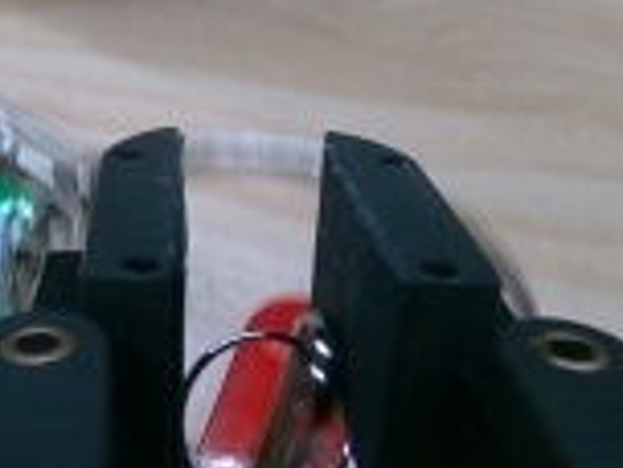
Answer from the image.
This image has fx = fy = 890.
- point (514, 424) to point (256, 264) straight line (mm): 104
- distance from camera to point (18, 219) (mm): 166
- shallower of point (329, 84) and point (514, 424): point (514, 424)
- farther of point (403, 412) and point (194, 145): point (194, 145)
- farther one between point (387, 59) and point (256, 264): point (387, 59)
